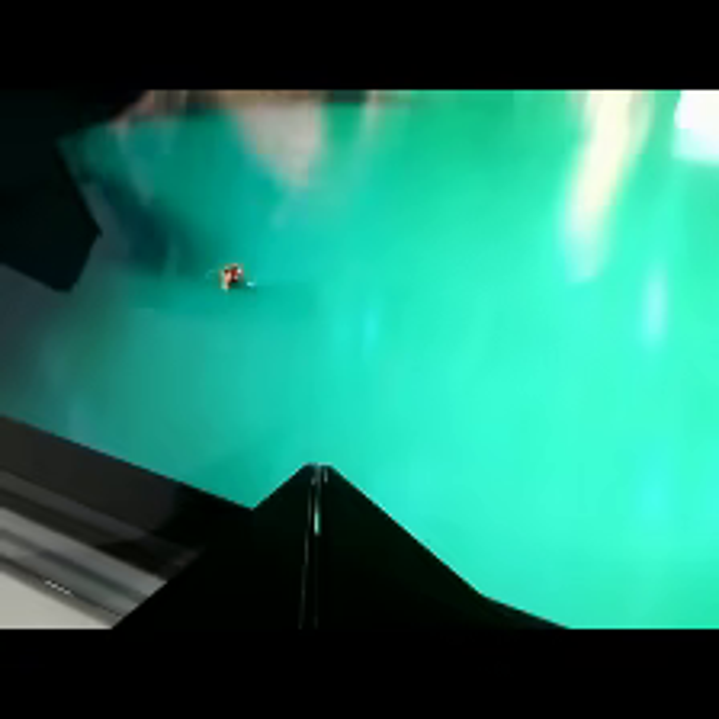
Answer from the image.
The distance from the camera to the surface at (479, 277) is 16.8 in.
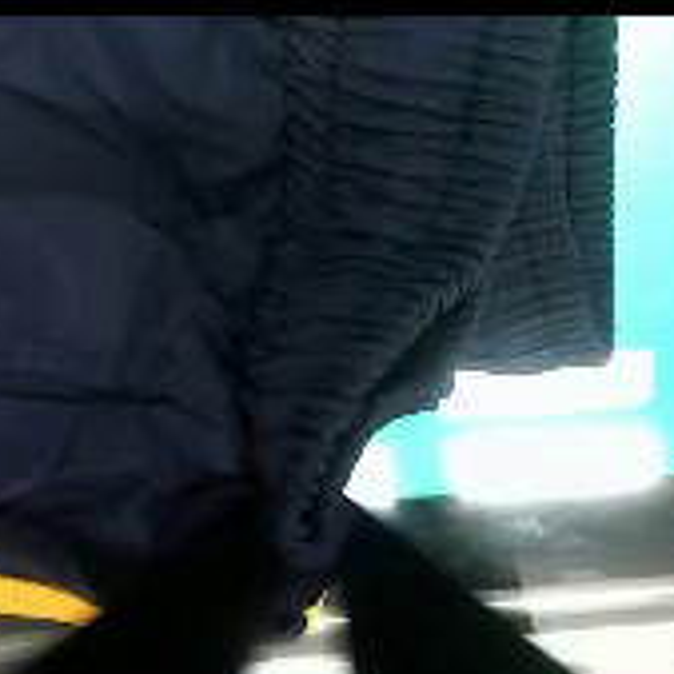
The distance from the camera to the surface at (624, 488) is 11.2 in.
